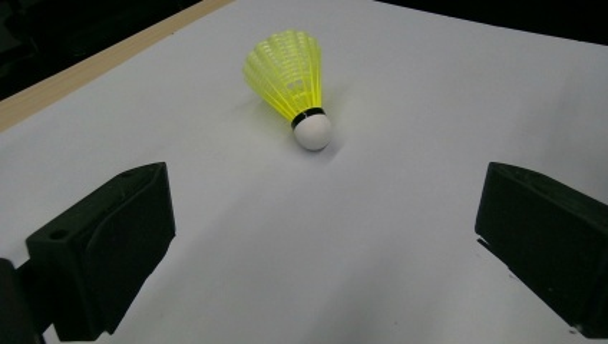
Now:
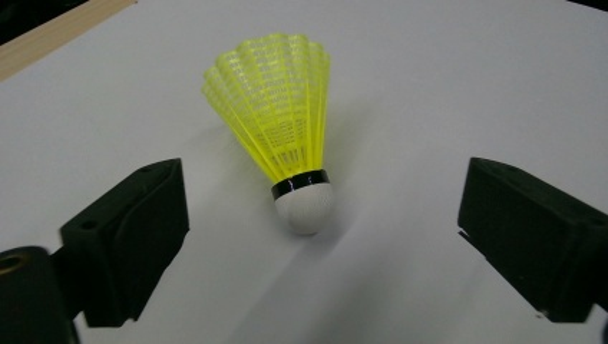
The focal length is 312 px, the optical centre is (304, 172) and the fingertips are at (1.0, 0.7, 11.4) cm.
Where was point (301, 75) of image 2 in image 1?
[306, 54]
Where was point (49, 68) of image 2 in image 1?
[115, 76]
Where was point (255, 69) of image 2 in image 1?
[279, 50]
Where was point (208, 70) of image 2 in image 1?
[249, 55]
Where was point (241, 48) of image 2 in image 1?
[270, 38]
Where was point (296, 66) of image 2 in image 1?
[302, 49]
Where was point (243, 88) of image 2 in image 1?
[272, 61]
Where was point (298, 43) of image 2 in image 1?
[302, 37]
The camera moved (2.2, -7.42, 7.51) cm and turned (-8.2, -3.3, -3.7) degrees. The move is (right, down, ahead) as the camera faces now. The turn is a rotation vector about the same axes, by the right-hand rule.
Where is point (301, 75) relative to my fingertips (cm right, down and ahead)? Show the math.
In image 1: (306, 54)
Lens distortion: small
Corrected for the turn = (306, 54) rotated by (8.2, 3.3, 3.7) degrees = (334, 0)
Shift in y = 0 - 75 = -75 px
Pixels from centre = 0 - 172 = -172 px
Depth = (focal length * move down - pixels from centre * move ahead) / shift = (312 * (-7.42) - (-172) * 7.51) / (-75) = (-2315.04 - (-1291.72)) / (-75) = -1023.32 / (-75) = 13.6 cm
Right of the camera = (x - centre x) * depth / focal length = (301 - 304) * 13.6 / 312 = -0.1 cm
Down from the camera = (y - centre y) * depth / focal length = (75 - 172) * 13.6 / 312 = -4.2 cm
From the fingertips = (right, down, depth) - fingertips = (-0.1, -4.2, 13.6) - (1.0, 0.7, 11.4) = (-1.1, -4.9, 2.2) cm
Would the fingertips close on that exact spot? no
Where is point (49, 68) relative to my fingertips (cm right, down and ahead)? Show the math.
In image 1: (115, 76)
Lens distortion: small
Corrected for the turn = (115, 76) rotated by (8.2, 3.3, 3.7) degrees = (137, 17)
Shift in x = 137 - 49 = 88 px
Pixels from centre = 137 - 304 = -167 px
Depth = (focal length * move right - pixels from centre * move ahead) / shift = (312 * 2.2 - (-167) * 7.51) / 88 = (686.4 - (-1254.17)) / 88 = 1940.57 / 88 = 22.1 cm
Right of the camera: about -18.3 cm
Down from the camera: about -7.4 cm
From the fingertips = (right, down, depth) - fingertips = (-18.3, -7.4, 22.1) - (1.0, 0.7, 11.4) = (-19.3, -8.1, 10.7) cm
Would the fingertips close on that exact spot? no
